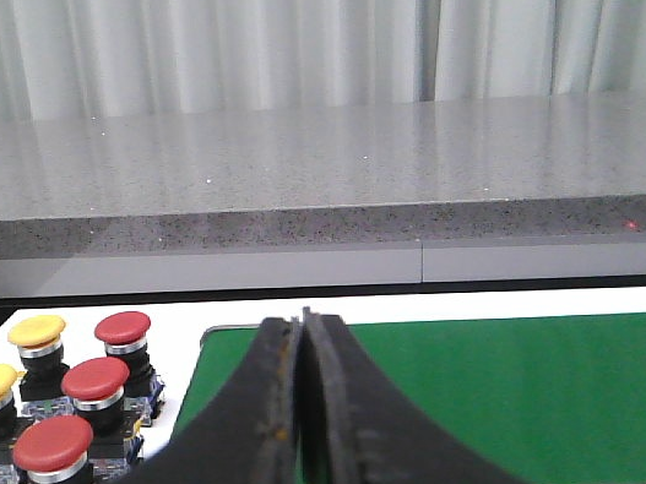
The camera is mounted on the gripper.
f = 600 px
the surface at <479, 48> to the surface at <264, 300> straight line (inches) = 25.5
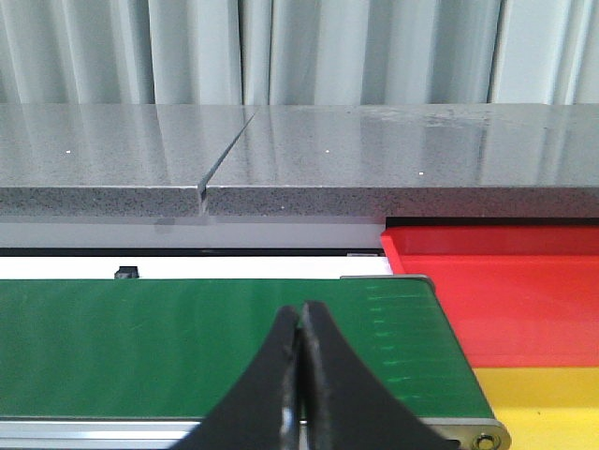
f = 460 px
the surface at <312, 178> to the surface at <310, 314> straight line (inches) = 18.2
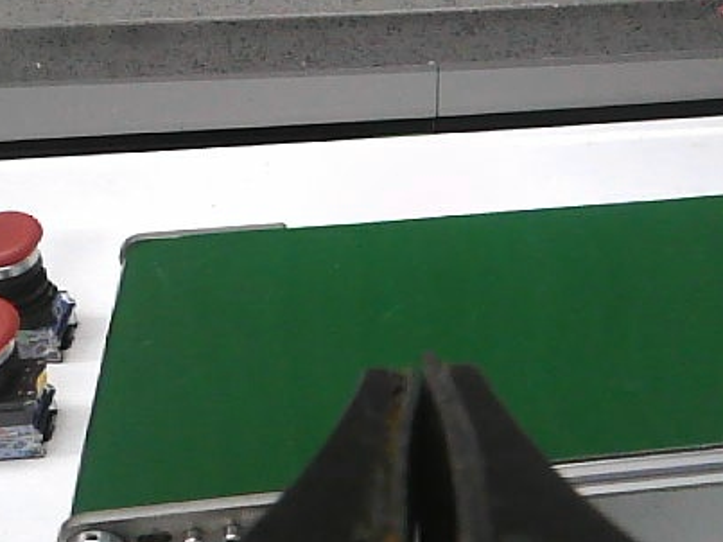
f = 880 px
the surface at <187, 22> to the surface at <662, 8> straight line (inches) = 11.9
